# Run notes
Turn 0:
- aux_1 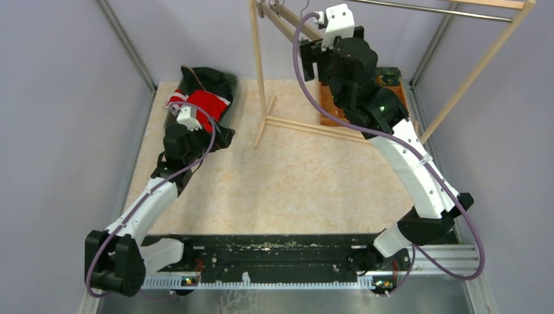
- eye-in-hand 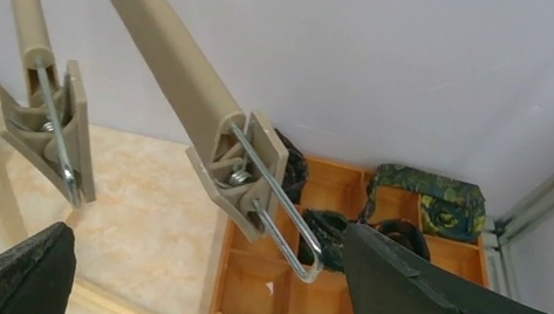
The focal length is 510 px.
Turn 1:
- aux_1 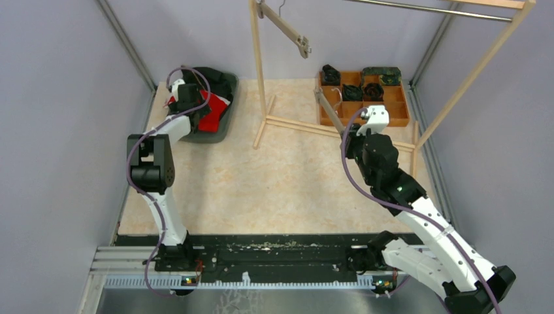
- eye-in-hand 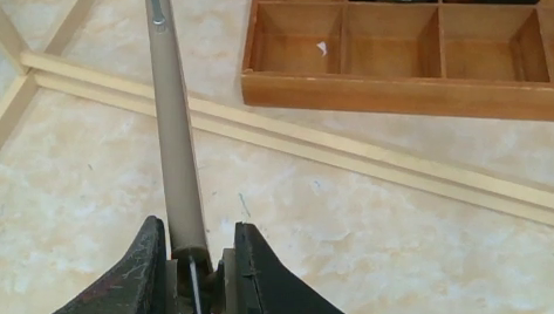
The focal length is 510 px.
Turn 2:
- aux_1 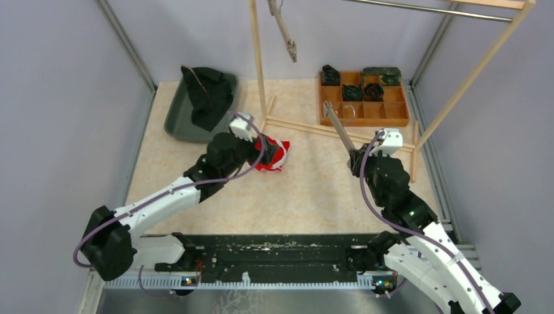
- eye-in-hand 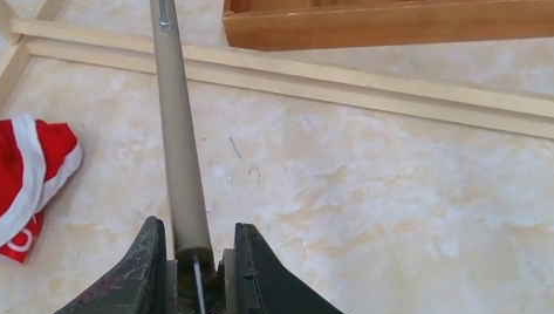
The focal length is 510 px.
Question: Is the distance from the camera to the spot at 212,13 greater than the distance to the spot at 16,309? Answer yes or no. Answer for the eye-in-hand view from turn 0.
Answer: Yes

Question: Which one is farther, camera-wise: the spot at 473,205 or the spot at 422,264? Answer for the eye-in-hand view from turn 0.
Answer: It would be the spot at 473,205.

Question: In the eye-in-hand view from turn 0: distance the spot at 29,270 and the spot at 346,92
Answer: Estimated: 57.9 cm.

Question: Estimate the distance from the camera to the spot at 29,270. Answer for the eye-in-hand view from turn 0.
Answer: Looks like 10.6 cm.

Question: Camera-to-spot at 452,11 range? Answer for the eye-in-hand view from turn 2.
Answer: Roughly 42.6 cm.

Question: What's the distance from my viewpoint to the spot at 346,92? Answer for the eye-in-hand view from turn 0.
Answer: It's roughly 65.8 cm from the lens.

